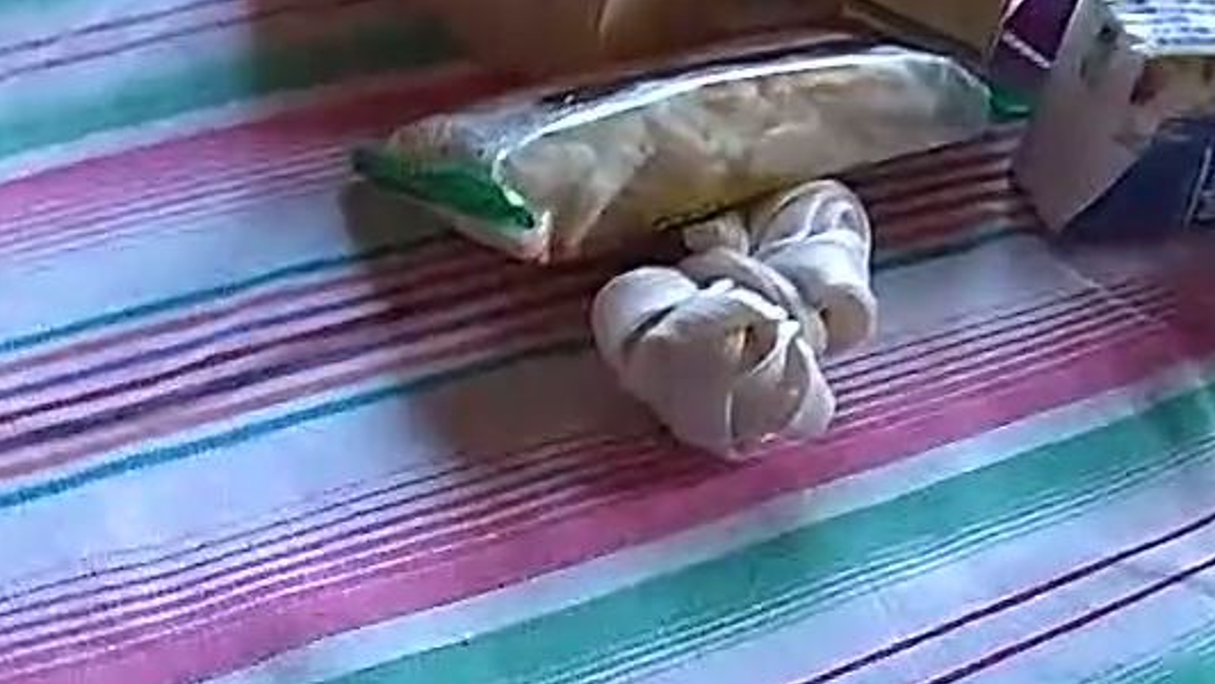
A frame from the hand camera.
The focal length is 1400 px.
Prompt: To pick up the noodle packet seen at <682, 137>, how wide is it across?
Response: 2.6 cm

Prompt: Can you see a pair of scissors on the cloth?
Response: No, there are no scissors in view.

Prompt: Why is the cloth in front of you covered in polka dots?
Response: The cloth doesn't have polka dots; it is patterned with stripes.

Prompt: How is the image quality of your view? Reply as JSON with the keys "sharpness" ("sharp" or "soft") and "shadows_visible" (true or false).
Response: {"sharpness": "soft", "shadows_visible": true}

